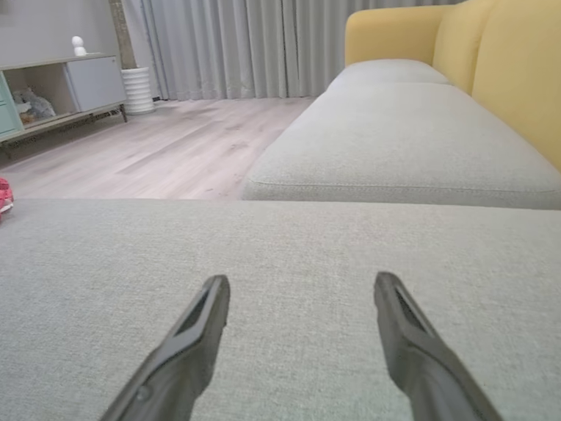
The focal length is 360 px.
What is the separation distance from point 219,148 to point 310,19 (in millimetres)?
1916

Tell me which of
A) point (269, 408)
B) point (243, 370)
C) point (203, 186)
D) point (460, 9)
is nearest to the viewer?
point (269, 408)

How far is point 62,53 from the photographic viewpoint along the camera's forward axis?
2.827 m

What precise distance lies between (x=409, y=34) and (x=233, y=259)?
2.619 meters

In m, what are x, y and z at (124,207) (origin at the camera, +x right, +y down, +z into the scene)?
(-0.194, -0.003, 0.463)

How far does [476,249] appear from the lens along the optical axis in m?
0.302

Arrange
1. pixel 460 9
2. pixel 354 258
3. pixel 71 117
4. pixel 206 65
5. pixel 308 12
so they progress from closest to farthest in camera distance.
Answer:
pixel 354 258, pixel 460 9, pixel 71 117, pixel 308 12, pixel 206 65

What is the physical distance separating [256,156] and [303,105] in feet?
4.711

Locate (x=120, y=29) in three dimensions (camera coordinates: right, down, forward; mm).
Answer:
(-1272, -1433, 3099)

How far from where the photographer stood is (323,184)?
0.610 m

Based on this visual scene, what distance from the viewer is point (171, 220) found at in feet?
1.325

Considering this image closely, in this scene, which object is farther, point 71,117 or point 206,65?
point 206,65

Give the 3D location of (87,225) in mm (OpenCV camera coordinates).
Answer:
(-213, 17, 408)

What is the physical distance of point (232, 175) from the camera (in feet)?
5.591

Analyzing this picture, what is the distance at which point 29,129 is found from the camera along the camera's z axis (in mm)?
2196

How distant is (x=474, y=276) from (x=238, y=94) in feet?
12.259

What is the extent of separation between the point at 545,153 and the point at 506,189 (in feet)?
0.819

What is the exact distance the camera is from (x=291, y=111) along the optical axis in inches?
117.72

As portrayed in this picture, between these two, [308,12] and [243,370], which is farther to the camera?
[308,12]

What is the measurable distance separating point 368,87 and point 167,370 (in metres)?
1.359

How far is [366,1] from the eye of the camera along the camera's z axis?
3.214 m

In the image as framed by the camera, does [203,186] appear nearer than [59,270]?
No

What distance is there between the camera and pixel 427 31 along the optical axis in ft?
7.930
